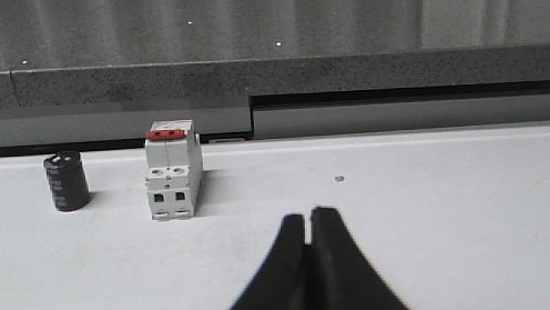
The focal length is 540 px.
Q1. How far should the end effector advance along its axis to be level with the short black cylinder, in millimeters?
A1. About 320 mm

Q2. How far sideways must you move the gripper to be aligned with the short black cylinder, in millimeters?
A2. Left 210 mm

